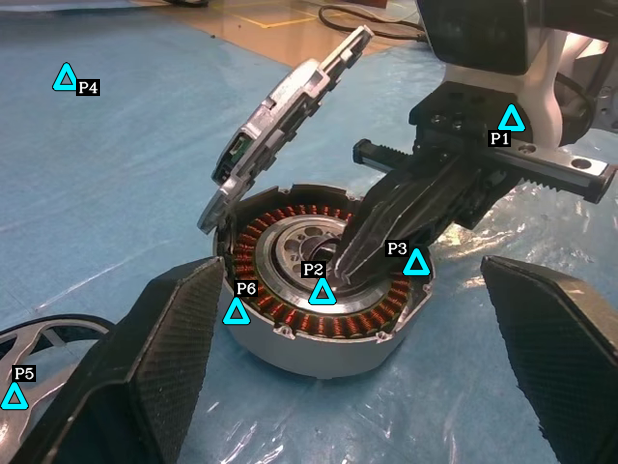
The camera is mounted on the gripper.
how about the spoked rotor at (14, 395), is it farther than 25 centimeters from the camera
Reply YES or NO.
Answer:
NO
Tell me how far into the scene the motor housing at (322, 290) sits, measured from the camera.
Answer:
Maybe 14.8 centimeters.
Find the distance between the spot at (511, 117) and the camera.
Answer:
About 15.4 centimeters.
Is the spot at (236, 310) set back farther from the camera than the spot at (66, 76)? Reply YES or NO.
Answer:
NO
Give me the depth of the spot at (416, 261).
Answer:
16.2 centimeters from the camera.
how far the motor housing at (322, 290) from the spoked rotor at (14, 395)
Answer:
10.0 centimeters or so.
